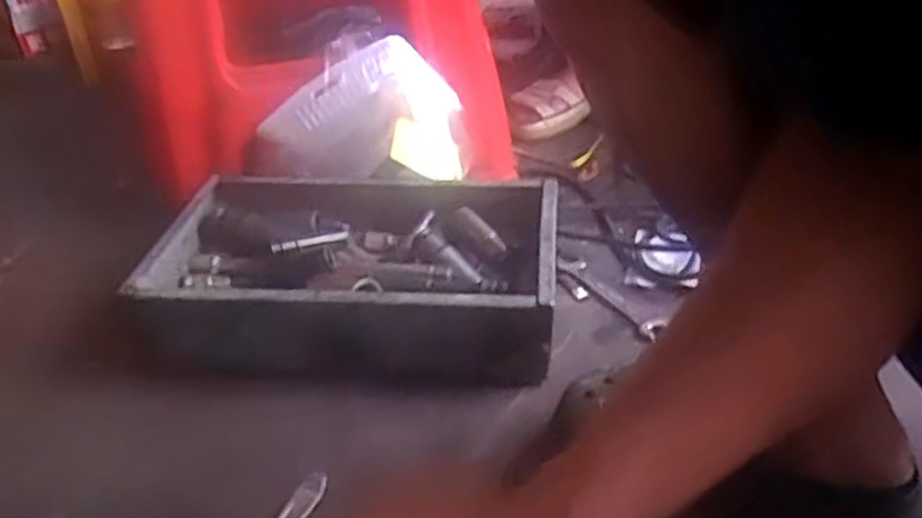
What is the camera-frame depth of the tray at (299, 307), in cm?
73.6
